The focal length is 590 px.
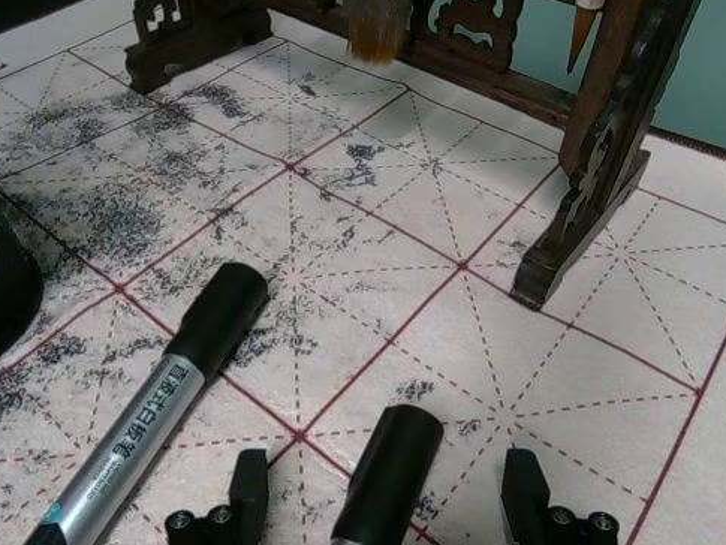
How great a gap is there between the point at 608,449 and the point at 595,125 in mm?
106

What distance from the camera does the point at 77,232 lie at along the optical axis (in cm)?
25.5

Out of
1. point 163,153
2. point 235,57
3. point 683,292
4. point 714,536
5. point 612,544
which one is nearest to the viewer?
point 612,544

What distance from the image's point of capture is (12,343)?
217 mm

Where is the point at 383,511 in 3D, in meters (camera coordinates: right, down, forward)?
(0.006, 0.066, 0.162)

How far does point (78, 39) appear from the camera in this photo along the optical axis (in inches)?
14.77

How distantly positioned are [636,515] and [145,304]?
0.186 metres

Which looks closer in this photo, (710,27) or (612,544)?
(612,544)

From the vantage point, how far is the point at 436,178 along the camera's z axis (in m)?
0.285

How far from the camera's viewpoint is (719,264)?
0.247 m

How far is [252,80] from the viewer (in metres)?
0.345

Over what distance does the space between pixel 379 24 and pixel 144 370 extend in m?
0.158

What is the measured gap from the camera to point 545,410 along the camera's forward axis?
20.0cm

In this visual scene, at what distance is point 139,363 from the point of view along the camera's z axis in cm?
21.2

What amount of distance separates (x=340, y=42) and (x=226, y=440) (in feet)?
0.909

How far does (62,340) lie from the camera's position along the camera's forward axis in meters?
0.217

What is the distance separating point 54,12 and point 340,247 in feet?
0.991

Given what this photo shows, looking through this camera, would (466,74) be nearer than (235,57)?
Yes

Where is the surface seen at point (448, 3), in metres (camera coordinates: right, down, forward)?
(0.035, -0.109, 0.240)

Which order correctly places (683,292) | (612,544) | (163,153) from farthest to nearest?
(163,153)
(683,292)
(612,544)

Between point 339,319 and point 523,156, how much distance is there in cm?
13.8

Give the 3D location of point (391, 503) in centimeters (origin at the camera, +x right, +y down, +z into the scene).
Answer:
(0.8, 6.5, 16.3)

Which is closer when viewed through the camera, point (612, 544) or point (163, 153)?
point (612, 544)
